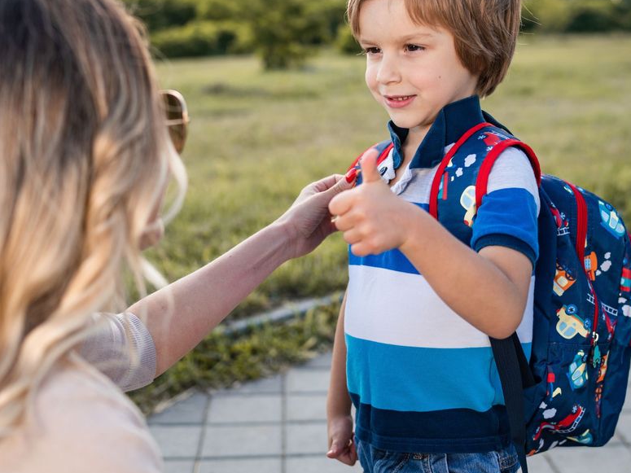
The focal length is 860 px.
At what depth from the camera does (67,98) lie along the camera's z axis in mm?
949

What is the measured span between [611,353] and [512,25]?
25.1 inches

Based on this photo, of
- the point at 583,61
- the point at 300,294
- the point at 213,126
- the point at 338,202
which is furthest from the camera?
the point at 583,61

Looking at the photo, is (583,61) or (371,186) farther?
(583,61)

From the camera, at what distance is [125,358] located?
1529 millimetres

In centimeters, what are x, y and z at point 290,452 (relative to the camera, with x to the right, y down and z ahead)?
(-9, 77, 304)

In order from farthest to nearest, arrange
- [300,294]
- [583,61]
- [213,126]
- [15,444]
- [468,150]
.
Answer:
[583,61], [213,126], [300,294], [468,150], [15,444]

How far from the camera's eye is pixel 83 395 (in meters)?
0.92

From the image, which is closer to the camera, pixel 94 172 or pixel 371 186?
pixel 94 172

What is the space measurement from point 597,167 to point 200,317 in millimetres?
6204

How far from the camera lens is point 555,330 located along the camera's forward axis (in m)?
1.50

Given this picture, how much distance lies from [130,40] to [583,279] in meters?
0.90

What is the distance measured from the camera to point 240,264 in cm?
172

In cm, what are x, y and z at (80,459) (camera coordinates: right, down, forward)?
(-24, 23, 88)

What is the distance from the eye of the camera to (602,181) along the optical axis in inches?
266

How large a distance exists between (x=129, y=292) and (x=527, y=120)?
6608mm

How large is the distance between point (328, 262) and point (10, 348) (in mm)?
3788

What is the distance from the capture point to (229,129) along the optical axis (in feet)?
30.0

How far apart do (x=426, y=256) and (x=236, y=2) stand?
49.1ft

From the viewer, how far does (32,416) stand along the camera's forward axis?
885 millimetres

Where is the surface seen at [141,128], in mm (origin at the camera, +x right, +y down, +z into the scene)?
(-200, -124, 979)

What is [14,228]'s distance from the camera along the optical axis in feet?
3.01

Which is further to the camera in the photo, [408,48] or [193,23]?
[193,23]
